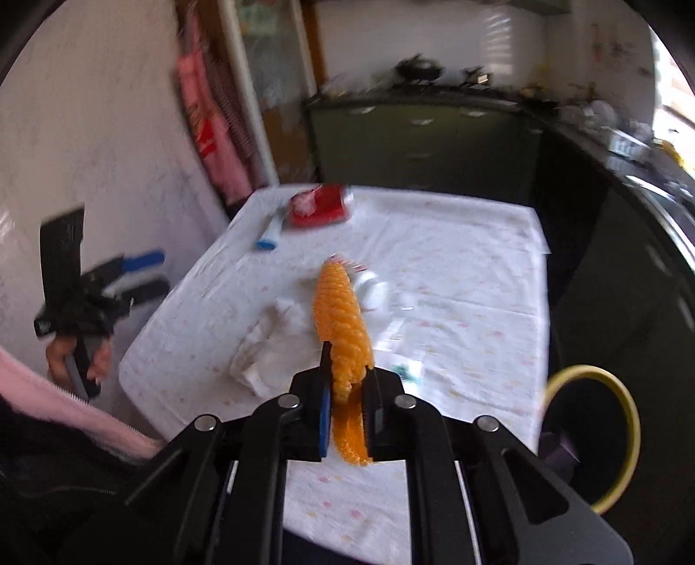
Q1. Let me know the depth of the spot at pixel <456, 442>. In mm, please. No need to be exact.
A1. 61mm

Q2. Would you say the spot at pixel <332, 161> lies more than 700mm from where the camera is? True or false?
A2. true

Q3. For this image, determine the depth of the spot at pixel <483, 290>. In mm, please. No need to be exact.
A3. 338mm

Q4. Can you tell if the spot at pixel <369, 483> is closer to the camera than the spot at pixel <355, 71>? True or false?
A4. true

Q5. What distance separates the spot at pixel <236, 370> from the camera in mm? No need to be exact.
A5. 309mm

